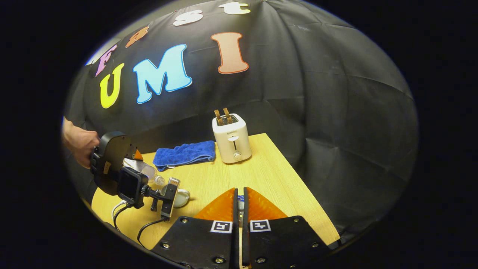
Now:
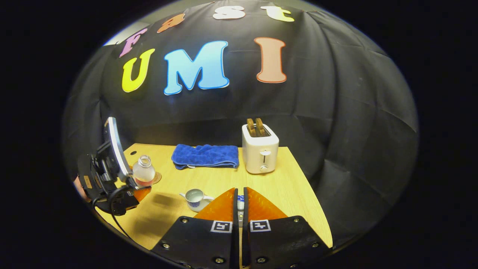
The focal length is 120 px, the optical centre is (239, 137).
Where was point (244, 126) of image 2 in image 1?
[214, 119]
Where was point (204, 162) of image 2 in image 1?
[182, 160]
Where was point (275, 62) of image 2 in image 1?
[234, 54]
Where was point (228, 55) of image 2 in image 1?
[188, 56]
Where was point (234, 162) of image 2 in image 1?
[209, 155]
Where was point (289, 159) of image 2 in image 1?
[266, 144]
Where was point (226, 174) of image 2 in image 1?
[204, 168]
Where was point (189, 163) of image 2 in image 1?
[169, 163]
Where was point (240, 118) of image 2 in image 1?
[210, 112]
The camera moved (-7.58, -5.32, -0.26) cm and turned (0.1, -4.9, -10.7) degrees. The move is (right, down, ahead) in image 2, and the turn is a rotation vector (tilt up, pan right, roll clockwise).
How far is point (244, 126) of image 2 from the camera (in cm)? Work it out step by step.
Same point in image 1: (214, 119)
Lens distortion: small
Corrected for the turn = (214, 119) rotated by (-0.1, 4.9, 10.7) degrees = (228, 116)
Disparity in x = 228 - 244 = -16 px
Pixels from centre = 228 - 239 = -11 px
Depth = (focal length * move right - pixels from centre * move ahead) / disparity = (120 * (-7.58) - (-11) * (-0.26)) / (-16) = (-909.6 - 2.86) / (-16) = -912.46 / (-16) = 57.0 cm
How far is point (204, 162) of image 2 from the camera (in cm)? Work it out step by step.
Same point in image 1: (182, 160)
Lens distortion: too large to triangulate
Estimated depth: about 51.9 cm
